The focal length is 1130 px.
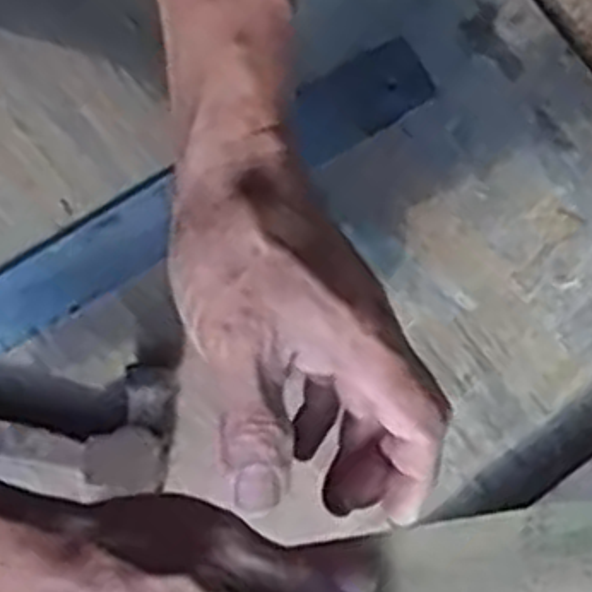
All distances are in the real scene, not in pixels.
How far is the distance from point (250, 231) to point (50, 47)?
0.293 metres

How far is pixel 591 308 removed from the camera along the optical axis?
22.22 inches

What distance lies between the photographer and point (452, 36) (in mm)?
582

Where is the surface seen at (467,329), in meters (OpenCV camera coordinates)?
(0.088, 0.017, 0.570)

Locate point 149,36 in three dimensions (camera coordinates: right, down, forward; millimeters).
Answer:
(-76, -135, 602)

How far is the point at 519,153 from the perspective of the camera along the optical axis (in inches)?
22.55

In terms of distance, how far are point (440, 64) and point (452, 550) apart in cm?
27.8

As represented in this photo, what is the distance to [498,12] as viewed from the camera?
1.895 ft

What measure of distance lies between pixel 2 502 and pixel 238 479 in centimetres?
8.4

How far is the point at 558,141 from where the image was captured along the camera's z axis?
1.873ft

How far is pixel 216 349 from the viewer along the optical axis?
0.366m

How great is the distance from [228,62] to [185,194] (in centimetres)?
4.5

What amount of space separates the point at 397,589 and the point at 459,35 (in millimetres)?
304

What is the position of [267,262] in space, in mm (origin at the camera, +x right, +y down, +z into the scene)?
(-9, -10, 361)

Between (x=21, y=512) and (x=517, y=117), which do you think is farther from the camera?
(x=517, y=117)

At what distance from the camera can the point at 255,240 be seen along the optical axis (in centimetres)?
36.2

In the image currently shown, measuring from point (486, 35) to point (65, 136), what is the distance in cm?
22.5

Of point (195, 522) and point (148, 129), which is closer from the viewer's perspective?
point (195, 522)

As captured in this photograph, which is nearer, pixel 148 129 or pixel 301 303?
pixel 301 303

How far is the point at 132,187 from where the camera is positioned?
23.33 inches

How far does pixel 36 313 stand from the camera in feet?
1.959
